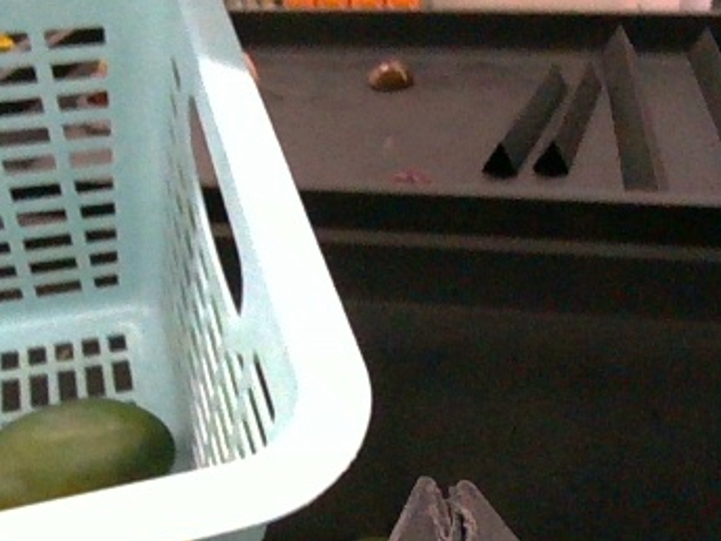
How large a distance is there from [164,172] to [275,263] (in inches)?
7.17

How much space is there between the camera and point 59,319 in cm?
44.1

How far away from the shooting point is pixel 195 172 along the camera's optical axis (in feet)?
1.083

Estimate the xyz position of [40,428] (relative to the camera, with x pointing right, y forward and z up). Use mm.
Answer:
(-130, 338, -65)

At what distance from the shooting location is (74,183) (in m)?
0.400

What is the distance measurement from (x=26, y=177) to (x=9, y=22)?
2.83 inches

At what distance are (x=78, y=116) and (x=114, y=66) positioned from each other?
2.9 cm

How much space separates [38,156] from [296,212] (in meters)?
0.197

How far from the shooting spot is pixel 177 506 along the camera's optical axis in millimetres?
166

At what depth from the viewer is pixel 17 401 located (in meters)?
0.411

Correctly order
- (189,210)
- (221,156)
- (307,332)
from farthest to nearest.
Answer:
(189,210) > (221,156) > (307,332)

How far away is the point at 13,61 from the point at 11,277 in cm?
11.4

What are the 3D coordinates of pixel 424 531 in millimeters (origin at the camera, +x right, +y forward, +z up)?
(7, 84, -27)

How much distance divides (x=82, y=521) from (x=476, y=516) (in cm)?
10.2

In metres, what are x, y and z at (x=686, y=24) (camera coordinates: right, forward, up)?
(0.552, 1.424, 0.416)

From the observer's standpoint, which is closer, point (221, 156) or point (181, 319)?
point (221, 156)

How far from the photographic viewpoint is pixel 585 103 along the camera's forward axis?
1.229 meters

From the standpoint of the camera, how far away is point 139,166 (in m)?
0.402

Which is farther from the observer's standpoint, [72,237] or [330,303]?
[72,237]

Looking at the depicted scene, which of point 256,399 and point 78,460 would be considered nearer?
point 256,399

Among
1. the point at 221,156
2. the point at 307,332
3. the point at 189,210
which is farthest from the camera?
the point at 189,210

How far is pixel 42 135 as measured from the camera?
0.396 meters

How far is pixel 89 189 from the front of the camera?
1.353 feet
